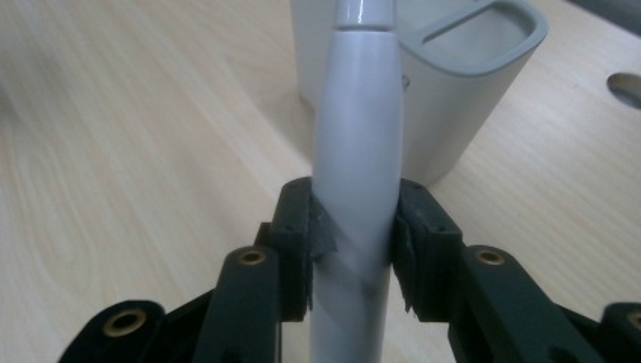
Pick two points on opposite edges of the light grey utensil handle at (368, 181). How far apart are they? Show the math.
True span ≈ 2.4 cm
Edge pixels: (312, 179), (399, 183)
Span in the image = sqrt((399 - 312)^2 + (183 - 179)^2) = 87 px
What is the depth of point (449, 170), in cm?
25.1
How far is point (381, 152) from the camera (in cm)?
8.3
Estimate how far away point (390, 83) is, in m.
0.081
